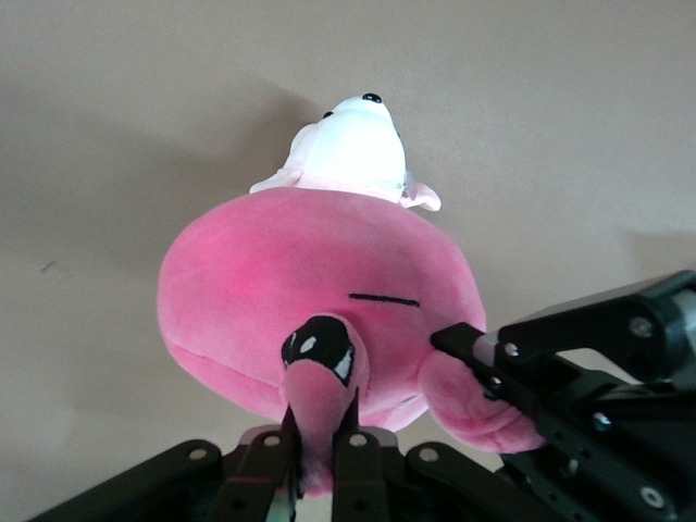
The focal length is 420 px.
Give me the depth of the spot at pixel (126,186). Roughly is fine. Approx. 431 mm
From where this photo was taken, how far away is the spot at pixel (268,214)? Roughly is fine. Approx. 206 mm
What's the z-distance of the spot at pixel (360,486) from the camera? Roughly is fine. Approx. 92 mm
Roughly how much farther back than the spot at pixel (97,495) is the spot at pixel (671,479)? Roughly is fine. Approx. 25 mm
